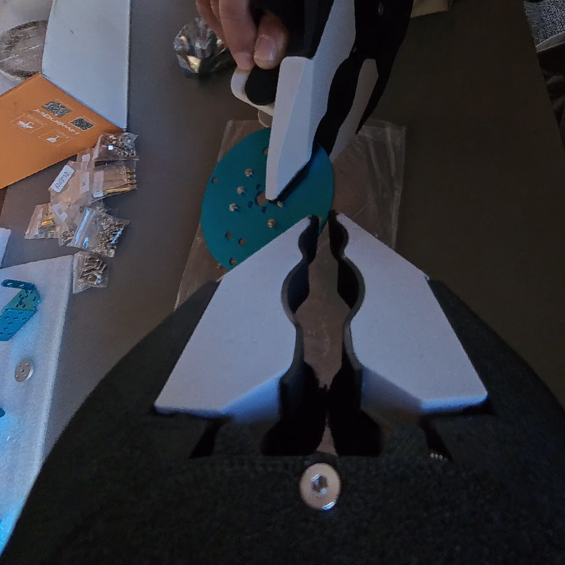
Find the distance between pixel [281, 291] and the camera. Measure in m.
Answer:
around 0.093 meters
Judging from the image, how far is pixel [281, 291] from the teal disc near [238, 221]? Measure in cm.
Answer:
around 9.5 centimeters
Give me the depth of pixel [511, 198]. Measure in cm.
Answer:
around 20.2 centimeters
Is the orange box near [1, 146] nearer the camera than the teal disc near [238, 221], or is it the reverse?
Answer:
the teal disc
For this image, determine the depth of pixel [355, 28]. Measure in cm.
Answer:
around 16.7 centimeters
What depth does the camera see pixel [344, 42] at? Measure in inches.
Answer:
around 5.9 inches
